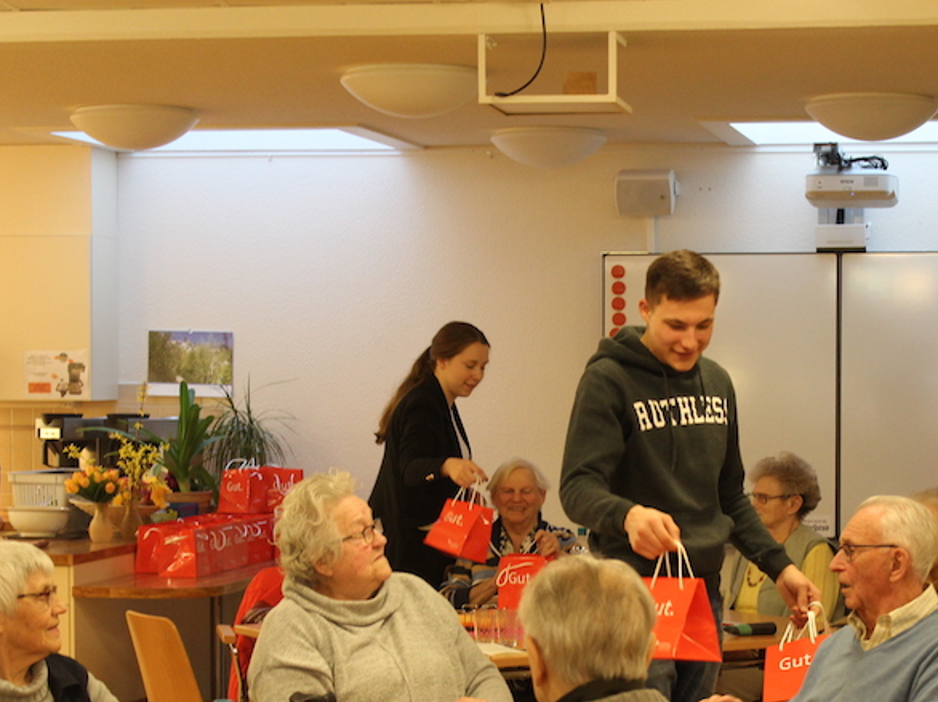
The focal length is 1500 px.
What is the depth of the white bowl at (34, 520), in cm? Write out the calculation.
Opposite edges: (7, 519), (68, 519)
Real size ≈ 28.0 cm
Apparent size = 68 - 7 = 61 px
Distance = focal length × real size / apparent size = 1500 × 28.0 / 61 = 688.5 cm
